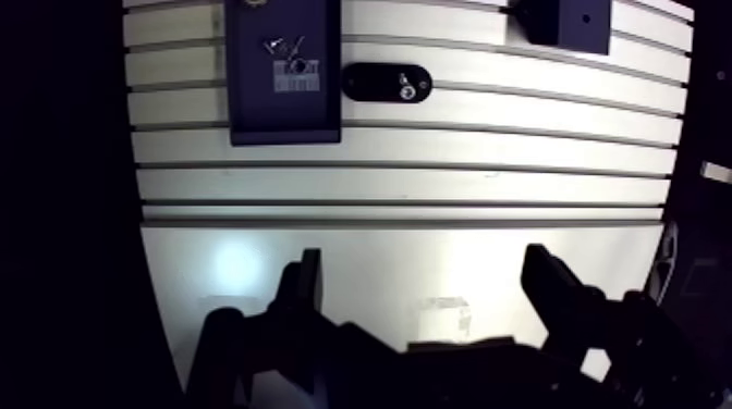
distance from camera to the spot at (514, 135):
19.6 inches
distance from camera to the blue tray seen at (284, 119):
18.5 inches
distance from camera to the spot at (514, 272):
22.3 inches
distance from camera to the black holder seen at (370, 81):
17.9 inches
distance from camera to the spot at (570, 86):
18.6 inches
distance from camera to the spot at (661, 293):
22.5 inches
